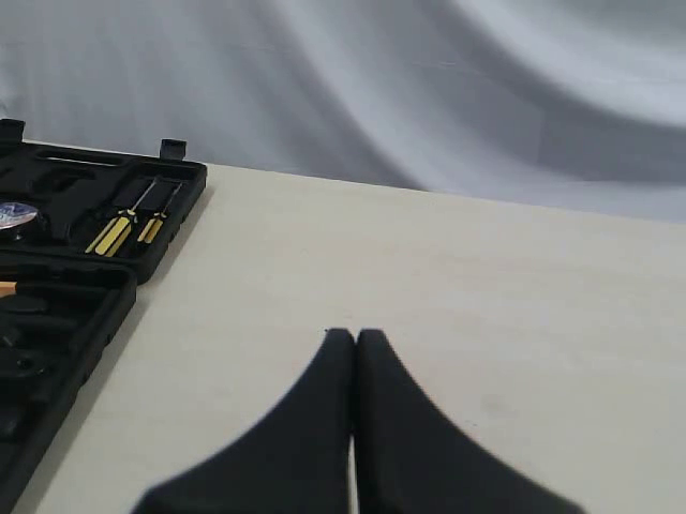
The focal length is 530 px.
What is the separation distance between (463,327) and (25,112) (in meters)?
1.06

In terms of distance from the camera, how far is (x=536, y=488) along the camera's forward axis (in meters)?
0.06

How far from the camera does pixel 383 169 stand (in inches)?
42.56

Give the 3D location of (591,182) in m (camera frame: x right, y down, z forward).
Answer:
(0.487, -0.104, 1.042)

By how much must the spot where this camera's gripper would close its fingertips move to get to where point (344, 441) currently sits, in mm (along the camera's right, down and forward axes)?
(-1, -5, -47)

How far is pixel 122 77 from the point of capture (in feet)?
3.41

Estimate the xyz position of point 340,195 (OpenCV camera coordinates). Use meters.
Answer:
(-0.002, -0.050, 0.651)

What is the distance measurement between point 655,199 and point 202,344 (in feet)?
3.17

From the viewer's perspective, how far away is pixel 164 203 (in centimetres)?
54.6

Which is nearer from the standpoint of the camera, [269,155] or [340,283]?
[340,283]

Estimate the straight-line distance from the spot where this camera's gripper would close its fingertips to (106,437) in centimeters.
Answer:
26.2

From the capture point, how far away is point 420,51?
0.96 meters

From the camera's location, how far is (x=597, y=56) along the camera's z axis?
93.1 centimetres

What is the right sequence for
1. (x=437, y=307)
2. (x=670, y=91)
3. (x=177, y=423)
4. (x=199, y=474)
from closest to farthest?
(x=199, y=474), (x=177, y=423), (x=437, y=307), (x=670, y=91)

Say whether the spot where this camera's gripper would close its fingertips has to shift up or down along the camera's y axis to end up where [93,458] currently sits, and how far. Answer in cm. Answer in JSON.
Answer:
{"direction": "down", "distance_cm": 9.5}

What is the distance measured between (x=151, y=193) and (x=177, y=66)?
1.786 feet

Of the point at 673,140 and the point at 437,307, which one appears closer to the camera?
the point at 437,307

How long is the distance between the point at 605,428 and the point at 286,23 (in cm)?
82.6

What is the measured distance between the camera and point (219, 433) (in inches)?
13.08

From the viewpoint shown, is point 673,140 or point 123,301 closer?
point 123,301

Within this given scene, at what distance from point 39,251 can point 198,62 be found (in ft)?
2.18

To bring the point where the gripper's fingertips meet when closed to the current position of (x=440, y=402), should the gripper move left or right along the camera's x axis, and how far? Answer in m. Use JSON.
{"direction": "right", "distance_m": 0.067}

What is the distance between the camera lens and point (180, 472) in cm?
30.6

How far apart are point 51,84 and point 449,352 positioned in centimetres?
100.5

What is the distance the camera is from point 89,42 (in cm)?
100.6

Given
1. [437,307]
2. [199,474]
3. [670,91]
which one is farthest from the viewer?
[670,91]

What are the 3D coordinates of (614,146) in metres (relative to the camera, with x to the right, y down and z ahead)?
(0.514, -0.169, 1.006)
